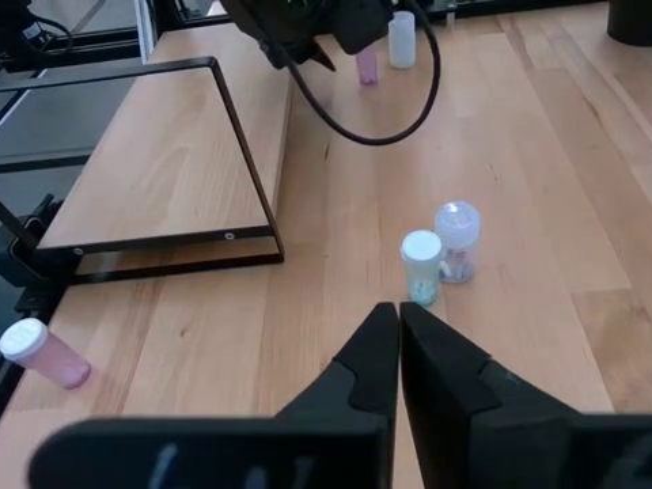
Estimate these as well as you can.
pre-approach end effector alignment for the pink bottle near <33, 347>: 227 millimetres left, 107 millimetres down.
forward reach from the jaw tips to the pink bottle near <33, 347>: 145 millimetres.
